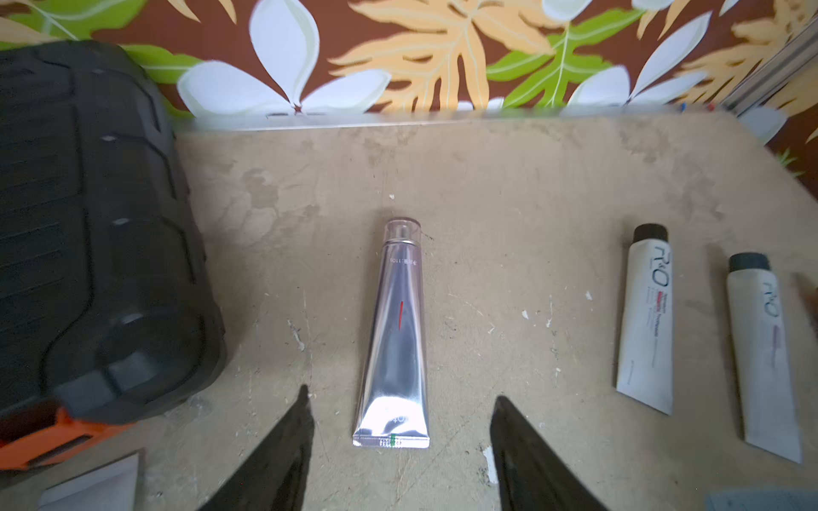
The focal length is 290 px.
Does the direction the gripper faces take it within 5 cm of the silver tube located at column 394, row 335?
Nope
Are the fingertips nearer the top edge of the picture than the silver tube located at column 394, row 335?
Nope
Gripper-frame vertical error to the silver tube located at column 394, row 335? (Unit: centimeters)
Down: 6.4 cm
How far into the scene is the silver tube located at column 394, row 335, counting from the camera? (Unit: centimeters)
21.8 cm
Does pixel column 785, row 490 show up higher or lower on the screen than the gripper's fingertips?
Lower
